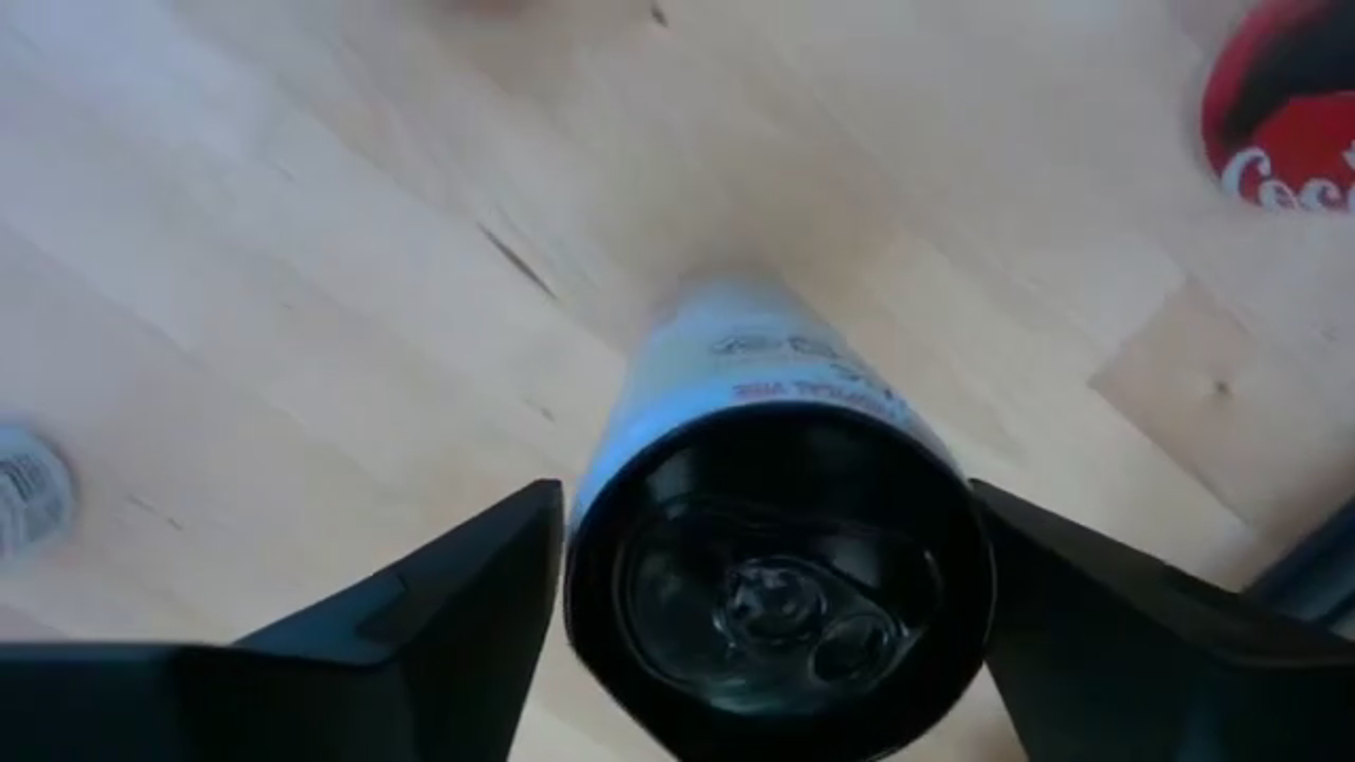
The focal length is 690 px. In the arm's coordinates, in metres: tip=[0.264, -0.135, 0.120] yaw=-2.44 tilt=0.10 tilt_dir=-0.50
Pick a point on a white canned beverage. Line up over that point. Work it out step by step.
White canned beverage: at (739, 373)
Going straight down, the gripper lands at: (747, 508)
Offset right in the picture ≈ -0.002 m
Offset up in the picture ≈ 0.024 m
Picture right, in the arm's axes = (cos(yaw), sin(yaw)) = (cos(-2.44), sin(-2.44)) = (-0.764, -0.645)
Picture up, in the arm's axes = (-sin(yaw), cos(yaw)) = (0.645, -0.764)
Move = offset right * picture right + offset up * picture up = -0.002 * (-0.764, -0.645) + 0.024 * (0.645, -0.764) = (0.017, -0.017) m
Goal = tip + move = (0.264, -0.135) + (0.017, -0.017) = (0.281, -0.152) m
Distance to move = sqrt(0.017^2 + (-0.017)^2) = 0.024 m
Already lined up (within 0.02 m)? 0.024 >= 0.02, so no
